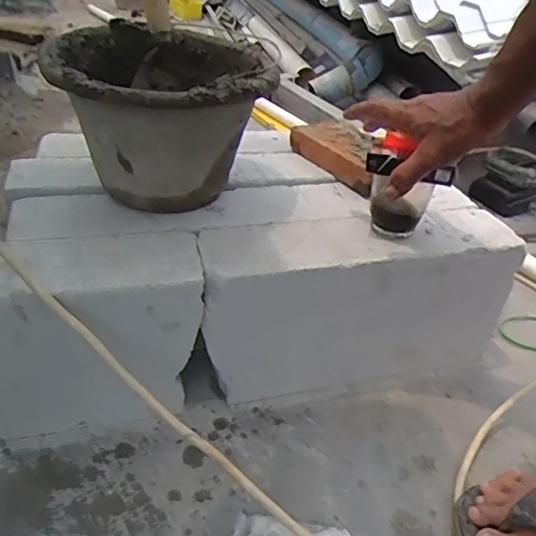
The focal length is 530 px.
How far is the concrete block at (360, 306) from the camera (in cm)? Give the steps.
Opposite edges: (203, 315), (511, 289)
Physical size ≈ 39.5 cm
Size in pixels = sqrt((511 - 203)^2 + (315 - 289)^2) = 309 px
Distance = focal length * physical size / size in pixels = 530 * 39.5 / 309 = 67.8 cm
